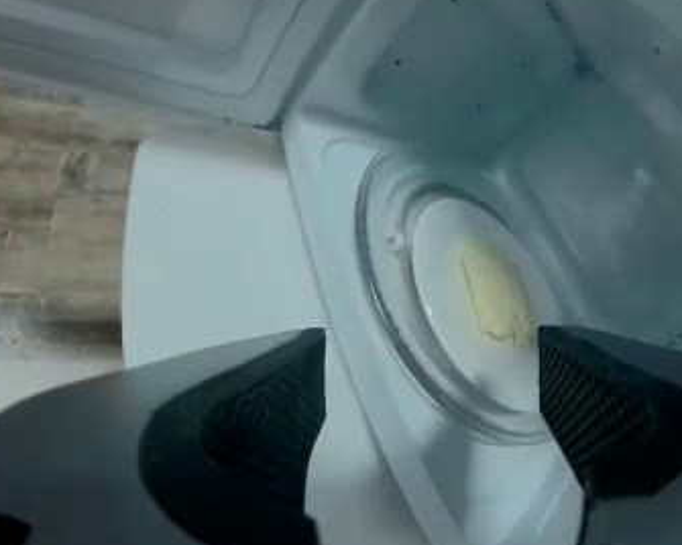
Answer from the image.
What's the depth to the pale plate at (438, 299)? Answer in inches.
around 7.0 in
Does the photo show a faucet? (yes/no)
no
